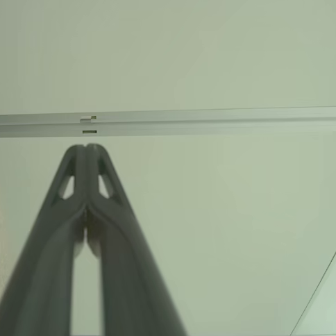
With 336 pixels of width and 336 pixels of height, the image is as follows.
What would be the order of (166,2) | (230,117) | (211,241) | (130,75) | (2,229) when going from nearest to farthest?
1. (2,229)
2. (166,2)
3. (130,75)
4. (230,117)
5. (211,241)

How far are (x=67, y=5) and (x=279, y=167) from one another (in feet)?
2.12

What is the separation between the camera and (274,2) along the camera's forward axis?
0.67 meters

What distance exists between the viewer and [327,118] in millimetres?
866

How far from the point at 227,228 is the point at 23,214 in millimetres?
582

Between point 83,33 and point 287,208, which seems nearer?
point 83,33

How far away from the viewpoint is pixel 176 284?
1187 millimetres

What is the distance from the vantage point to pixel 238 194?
3.205ft

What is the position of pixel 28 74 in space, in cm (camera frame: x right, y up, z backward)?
(-29.0, 20.0, -66.3)

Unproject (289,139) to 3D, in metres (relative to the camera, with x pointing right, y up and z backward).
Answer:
(0.276, 0.071, -0.889)

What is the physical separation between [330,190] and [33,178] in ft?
2.56

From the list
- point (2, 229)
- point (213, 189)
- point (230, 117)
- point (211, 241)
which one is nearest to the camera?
point (2, 229)

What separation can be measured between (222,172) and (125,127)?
0.28m

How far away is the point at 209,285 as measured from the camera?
47.84 inches

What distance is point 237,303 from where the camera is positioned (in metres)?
1.30

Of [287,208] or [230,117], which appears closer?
[230,117]

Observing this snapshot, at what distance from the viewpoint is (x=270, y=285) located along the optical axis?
4.131 ft

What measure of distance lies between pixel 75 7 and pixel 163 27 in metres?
0.18

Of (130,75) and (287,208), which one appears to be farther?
(287,208)

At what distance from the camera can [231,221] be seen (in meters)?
1.04

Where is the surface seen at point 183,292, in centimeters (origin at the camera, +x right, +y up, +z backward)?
(4.3, -41.6, -122.1)

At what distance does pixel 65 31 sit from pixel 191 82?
28.7cm

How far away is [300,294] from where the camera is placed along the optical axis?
131.4 cm
